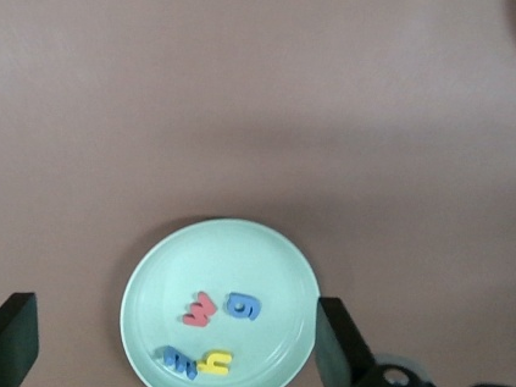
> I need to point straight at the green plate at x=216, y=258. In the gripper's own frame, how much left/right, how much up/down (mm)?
right: 19 millimeters, then down: 82 millimeters
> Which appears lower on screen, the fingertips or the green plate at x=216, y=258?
the fingertips
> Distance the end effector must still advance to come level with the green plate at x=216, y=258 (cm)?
approximately 30.6 centimeters
